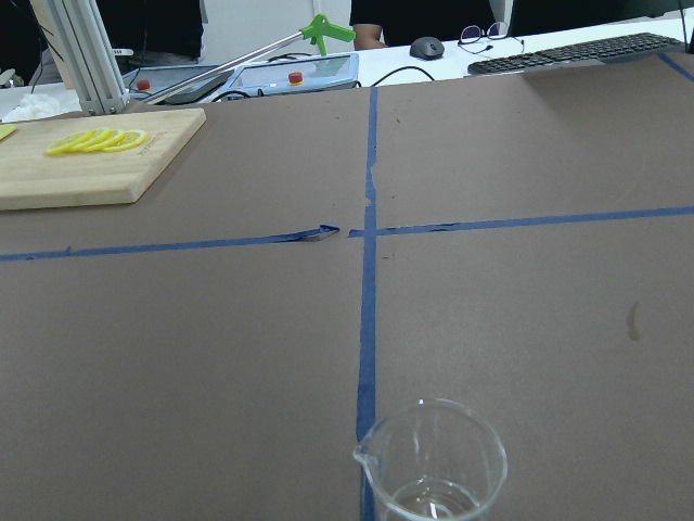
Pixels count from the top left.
- Is point [292, 407] more distant from the camera than 12 cm?
- Yes
- Tell me how far into the scene point [547, 160] sits, measured from the camera.
- 48.9 cm
- What depth would a depth sensor at the camera report for point [191, 33]?
- 164.5 cm
